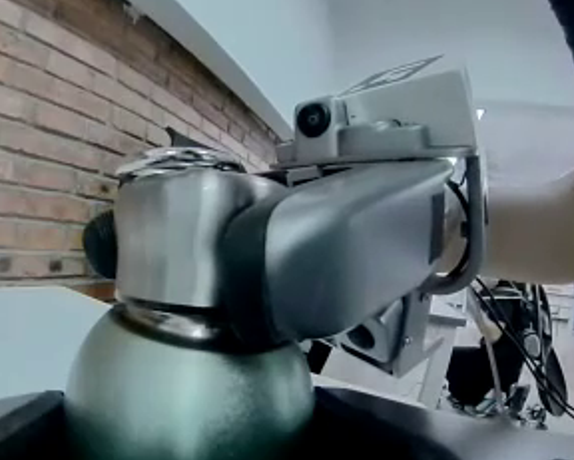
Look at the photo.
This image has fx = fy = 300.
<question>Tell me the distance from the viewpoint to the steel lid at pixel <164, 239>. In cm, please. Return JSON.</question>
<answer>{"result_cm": 7}</answer>
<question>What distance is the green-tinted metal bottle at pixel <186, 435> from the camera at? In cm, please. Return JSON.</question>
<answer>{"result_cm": 7}</answer>
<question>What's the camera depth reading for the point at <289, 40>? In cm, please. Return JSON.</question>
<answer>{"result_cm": 137}</answer>
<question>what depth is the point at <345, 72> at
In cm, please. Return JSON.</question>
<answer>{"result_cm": 252}</answer>
